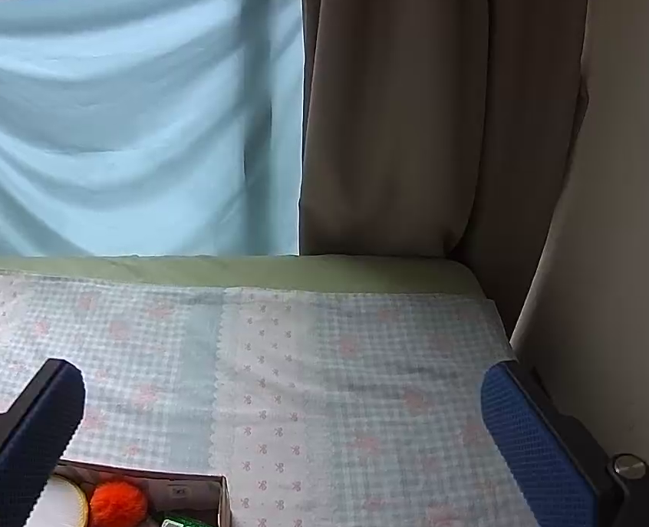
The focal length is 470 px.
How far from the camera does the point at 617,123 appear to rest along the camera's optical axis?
70.8cm

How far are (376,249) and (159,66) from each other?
658mm

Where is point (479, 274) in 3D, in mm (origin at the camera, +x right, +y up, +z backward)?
(368, -29, -1082)

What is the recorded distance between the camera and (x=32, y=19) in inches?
33.76

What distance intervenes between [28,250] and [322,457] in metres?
1.106

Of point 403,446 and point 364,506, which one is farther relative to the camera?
point 403,446

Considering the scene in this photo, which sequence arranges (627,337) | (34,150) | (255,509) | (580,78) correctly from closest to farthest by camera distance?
(255,509), (627,337), (580,78), (34,150)

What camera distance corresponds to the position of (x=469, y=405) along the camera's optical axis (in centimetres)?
73.2

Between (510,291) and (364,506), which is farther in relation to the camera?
(510,291)

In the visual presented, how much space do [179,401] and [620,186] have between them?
0.849 metres

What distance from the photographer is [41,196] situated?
112.9cm

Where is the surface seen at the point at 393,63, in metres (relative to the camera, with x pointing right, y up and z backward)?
(0.132, 0.361, -0.799)

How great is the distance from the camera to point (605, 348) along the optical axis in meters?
0.770

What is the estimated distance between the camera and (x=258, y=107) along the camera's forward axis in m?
1.067

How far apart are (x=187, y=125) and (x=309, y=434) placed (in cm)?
76.9

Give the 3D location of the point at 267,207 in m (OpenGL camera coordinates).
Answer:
(-0.150, 0.147, -1.228)

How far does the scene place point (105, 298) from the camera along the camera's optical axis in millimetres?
884

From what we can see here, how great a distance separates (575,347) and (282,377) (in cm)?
60.2

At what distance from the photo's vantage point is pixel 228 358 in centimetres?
79.7

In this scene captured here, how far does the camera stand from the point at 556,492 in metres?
0.079

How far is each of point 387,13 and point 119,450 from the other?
856 mm

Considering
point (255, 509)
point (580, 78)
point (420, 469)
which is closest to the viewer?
point (255, 509)

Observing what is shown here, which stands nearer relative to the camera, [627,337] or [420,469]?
[420,469]
